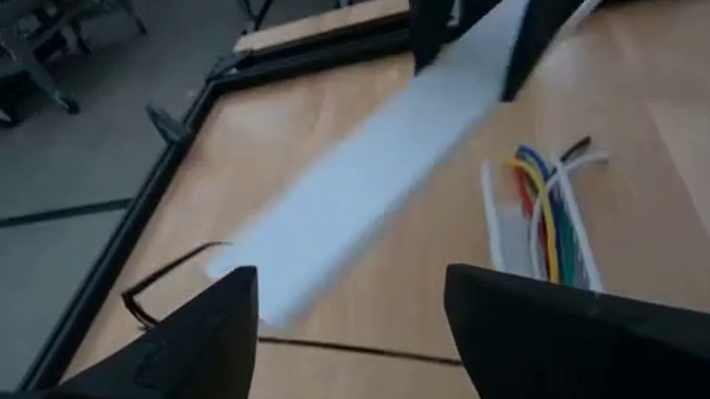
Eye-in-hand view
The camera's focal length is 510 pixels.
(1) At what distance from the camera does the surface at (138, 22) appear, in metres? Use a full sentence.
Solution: The distance from the camera to the surface at (138, 22) is 3.849 metres.
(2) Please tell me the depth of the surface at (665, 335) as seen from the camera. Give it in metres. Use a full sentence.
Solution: Relative to the camera, the surface at (665, 335) sits at a depth of 0.060 metres.
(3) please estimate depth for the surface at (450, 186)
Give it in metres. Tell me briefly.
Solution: The scene depth at the surface at (450, 186) is 0.425 metres.
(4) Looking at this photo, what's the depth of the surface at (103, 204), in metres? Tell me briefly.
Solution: The surface at (103, 204) sits 2.163 metres from the camera.
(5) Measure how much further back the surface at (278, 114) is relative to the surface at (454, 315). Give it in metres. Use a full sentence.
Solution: The difference in camera distance, the surface at (278, 114) minus the surface at (454, 315), is 0.494 metres.
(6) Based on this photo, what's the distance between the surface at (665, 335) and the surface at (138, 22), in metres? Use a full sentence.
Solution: The surface at (665, 335) and the surface at (138, 22) sit about 4.406 metres from each other.
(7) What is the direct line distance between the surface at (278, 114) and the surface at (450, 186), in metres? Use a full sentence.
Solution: The direct distance between the surface at (278, 114) and the surface at (450, 186) works out to 0.259 metres.
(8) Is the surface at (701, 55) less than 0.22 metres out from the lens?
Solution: No
